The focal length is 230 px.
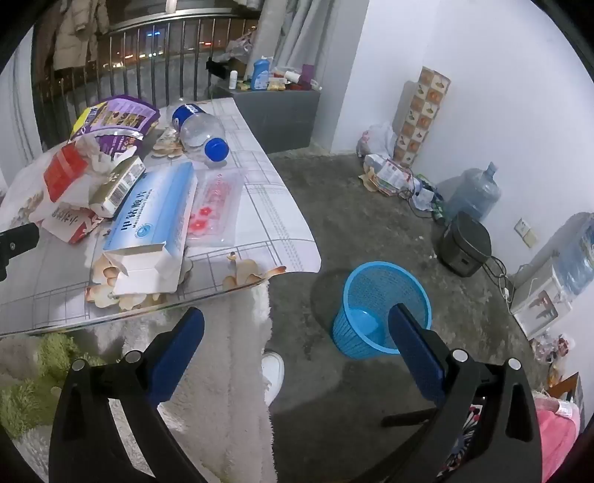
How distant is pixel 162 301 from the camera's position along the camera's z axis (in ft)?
0.563

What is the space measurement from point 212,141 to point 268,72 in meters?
0.977

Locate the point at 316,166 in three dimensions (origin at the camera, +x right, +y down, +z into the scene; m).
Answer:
(0.125, -0.461, 1.269)

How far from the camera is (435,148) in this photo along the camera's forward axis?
121.4 centimetres

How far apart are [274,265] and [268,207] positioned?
8.6 cm

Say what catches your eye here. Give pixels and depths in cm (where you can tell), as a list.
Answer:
- white shoe (273, 371): 51.3 cm
- clear blister tray (219, 208)
- water jug (475, 189)
- dark cooker (463, 245): 79.0 cm
- blue mesh basket (378, 308)
- medicine box (156, 219): 17.4 cm

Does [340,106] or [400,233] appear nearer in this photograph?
[400,233]

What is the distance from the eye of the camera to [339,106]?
46.12 inches

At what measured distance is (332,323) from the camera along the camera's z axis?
0.686 meters

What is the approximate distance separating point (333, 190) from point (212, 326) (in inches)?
41.10

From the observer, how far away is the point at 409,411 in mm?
508

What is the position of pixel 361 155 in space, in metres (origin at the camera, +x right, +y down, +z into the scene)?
(0.453, -0.620, 1.434)

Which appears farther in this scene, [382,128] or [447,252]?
[382,128]

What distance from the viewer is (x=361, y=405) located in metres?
0.524

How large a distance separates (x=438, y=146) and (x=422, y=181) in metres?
0.275

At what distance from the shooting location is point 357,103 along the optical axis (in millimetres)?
1178

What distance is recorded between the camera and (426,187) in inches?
49.52

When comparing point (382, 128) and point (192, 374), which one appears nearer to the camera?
point (192, 374)
